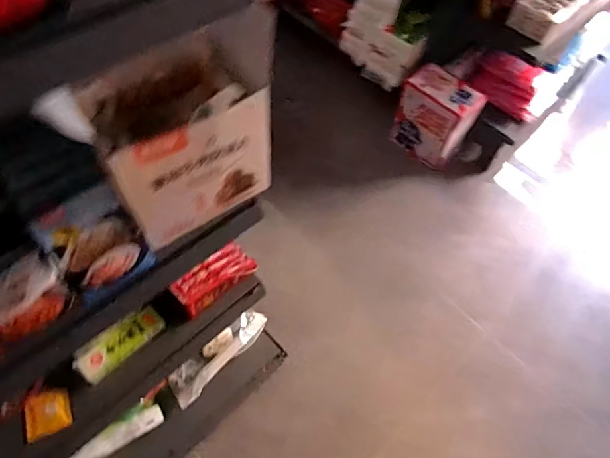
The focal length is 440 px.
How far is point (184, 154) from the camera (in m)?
0.459
